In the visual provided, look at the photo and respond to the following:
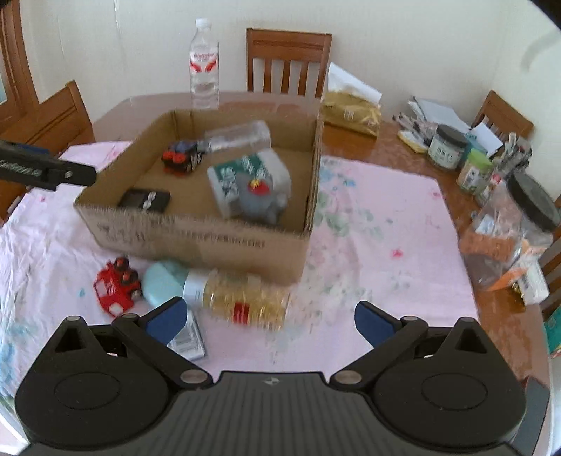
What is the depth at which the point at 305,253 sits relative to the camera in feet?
0.725

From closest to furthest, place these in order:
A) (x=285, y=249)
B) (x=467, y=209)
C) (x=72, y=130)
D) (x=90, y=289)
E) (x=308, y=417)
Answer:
(x=308, y=417) < (x=285, y=249) < (x=90, y=289) < (x=467, y=209) < (x=72, y=130)

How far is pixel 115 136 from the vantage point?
1.534 ft

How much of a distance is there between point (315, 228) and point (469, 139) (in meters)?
0.408

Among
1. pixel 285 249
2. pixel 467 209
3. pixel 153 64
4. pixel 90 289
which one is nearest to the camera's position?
pixel 285 249

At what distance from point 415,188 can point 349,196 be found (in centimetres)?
13.3

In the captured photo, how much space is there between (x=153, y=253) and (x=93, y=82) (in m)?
1.666

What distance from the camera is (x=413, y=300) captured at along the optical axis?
0.254 meters

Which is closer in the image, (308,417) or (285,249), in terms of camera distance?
(308,417)

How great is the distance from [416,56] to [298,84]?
63.0cm

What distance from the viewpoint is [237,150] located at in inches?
14.01

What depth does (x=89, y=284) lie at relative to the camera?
0.247 meters

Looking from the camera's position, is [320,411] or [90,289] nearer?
[320,411]

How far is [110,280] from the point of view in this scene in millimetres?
225

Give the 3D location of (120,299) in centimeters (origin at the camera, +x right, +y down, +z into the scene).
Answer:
(-14.7, 5.8, 21.8)

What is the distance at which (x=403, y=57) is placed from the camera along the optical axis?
2.999 feet

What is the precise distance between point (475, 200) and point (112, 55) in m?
1.751

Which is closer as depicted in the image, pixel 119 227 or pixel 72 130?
pixel 119 227

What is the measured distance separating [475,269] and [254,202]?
29.7 cm

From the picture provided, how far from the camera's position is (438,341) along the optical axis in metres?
0.076

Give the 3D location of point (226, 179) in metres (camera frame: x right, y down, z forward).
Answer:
(-0.049, -0.065, 0.274)

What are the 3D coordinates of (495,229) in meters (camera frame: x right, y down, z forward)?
(0.305, -0.015, 0.258)

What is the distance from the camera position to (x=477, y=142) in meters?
0.393
